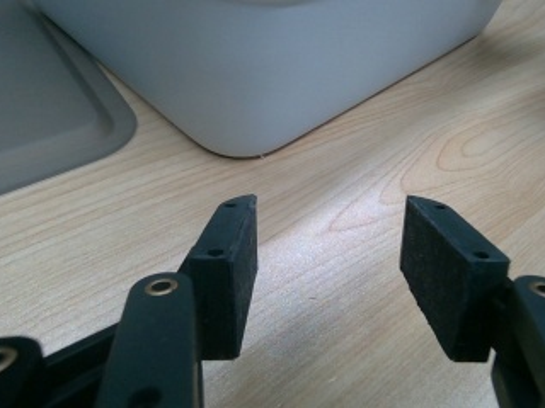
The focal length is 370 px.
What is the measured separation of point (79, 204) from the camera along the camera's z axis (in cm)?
15.4

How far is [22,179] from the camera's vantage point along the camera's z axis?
15.9 cm

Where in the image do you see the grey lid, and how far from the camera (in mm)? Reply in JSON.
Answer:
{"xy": [11, 109], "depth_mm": 185}

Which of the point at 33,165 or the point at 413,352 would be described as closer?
the point at 413,352

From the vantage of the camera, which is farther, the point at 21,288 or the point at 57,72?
the point at 57,72

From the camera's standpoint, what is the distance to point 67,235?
0.472 ft

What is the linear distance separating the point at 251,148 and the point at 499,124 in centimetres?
15.8

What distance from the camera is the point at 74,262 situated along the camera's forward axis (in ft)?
0.45

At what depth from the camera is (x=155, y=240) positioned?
14.6cm

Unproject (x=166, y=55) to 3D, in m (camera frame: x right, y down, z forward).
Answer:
(-0.043, -0.060, 0.152)

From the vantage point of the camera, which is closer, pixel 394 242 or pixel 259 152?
pixel 394 242

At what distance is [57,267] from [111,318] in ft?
0.10

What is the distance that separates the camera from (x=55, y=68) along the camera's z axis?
0.689ft

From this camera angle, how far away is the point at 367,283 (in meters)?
0.14

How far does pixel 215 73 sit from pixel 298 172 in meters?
0.06

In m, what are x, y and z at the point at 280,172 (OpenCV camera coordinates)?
(0.004, -0.015, 0.176)

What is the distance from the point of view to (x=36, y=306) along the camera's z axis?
12.5 cm

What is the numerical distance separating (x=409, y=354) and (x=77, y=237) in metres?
0.13
